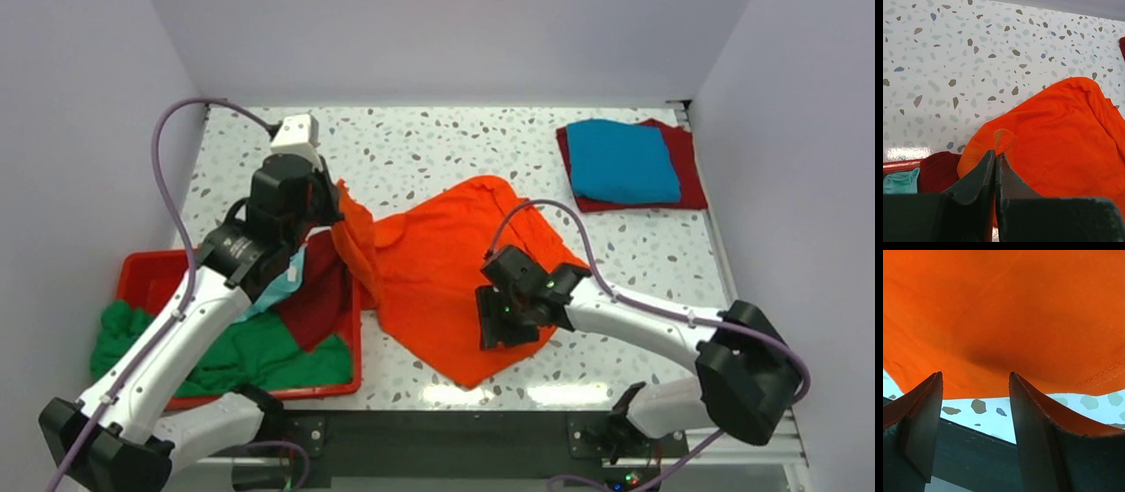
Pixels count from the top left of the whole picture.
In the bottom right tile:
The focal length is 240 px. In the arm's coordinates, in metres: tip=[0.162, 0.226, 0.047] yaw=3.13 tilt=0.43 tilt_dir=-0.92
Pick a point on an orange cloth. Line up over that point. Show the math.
Orange cloth: at (990, 278)
Where the gripper would land: (986, 353)
Error right in the image ≈ 0.001 m
Error up in the image ≈ 0.054 m
Image right, in the arm's axes = (cos(yaw), sin(yaw)) = (cos(3.13), sin(3.13)) = (-1.000, 0.012)
Image up, in the arm's axes = (-sin(yaw), cos(yaw)) = (-0.012, -1.000)
Move = error right · image right + error up · image up = 0.001 · (-1.000, 0.012) + 0.054 · (-0.012, -1.000) = (-0.002, -0.054) m
New position = tip + move = (0.162, 0.226) + (-0.002, -0.054) = (0.160, 0.172) m
Length of the move = √((-0.002)² + (-0.054)²) = 0.054 m
Lined up before moving (within 0.02 m)? 0.054 ≥ 0.02, so no
